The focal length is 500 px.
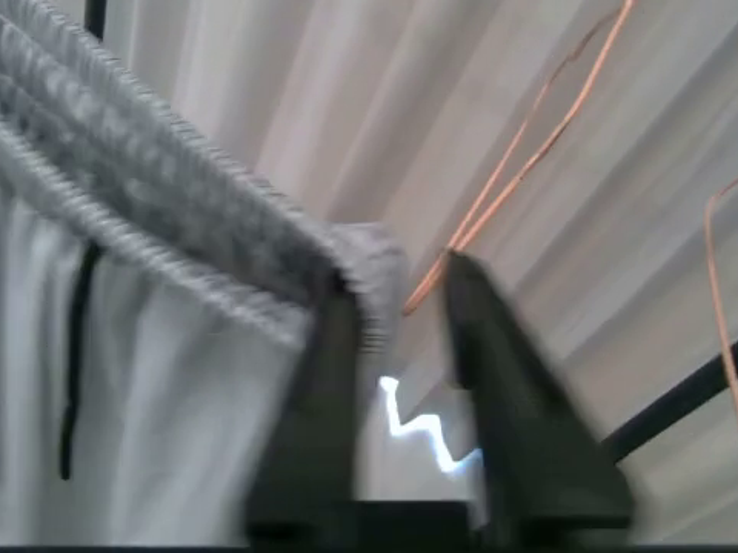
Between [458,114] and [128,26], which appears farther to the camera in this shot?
[128,26]

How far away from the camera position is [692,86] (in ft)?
2.614

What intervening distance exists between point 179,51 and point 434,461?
1292mm

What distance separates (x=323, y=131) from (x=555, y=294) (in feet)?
2.154

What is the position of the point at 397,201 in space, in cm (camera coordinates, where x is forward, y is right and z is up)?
(118.7, 6.8, 17.8)

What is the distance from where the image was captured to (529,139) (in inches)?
38.09

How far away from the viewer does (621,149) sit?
2.903 feet

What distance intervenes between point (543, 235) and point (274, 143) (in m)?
0.722

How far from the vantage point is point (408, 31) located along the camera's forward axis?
3.290ft

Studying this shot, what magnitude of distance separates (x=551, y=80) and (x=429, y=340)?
0.664 m

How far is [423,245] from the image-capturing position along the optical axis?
1.179m

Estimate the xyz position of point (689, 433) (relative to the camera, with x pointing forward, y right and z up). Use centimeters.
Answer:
(102.7, 67.0, -33.0)

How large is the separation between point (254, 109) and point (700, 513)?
1404 millimetres

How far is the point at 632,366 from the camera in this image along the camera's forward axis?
1028 millimetres

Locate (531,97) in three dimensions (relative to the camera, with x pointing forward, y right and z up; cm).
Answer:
(93.6, 30.7, 34.0)

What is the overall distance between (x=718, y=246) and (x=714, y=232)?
0.086 feet

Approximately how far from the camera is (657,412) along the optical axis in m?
0.397

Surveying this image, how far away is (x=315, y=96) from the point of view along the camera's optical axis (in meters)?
1.171

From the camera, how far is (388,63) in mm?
1054

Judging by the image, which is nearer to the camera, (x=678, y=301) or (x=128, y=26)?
(x=678, y=301)

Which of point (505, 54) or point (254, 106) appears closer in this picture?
point (505, 54)
